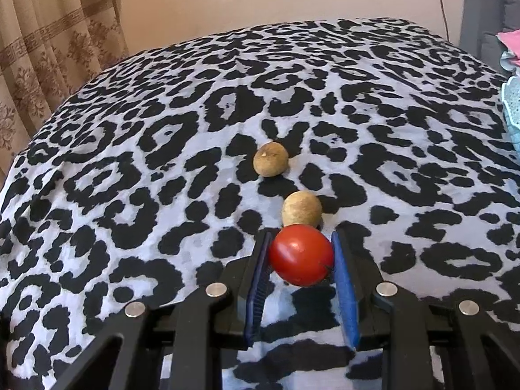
How wide should I open the fingers to get around the red tomato located at <300, 252>, in inches?

1.1

Which of the red tomato located at <300, 252> and the leopard-print bedspread located at <137, 190> is at the greater distance from the camera?

leopard-print bedspread

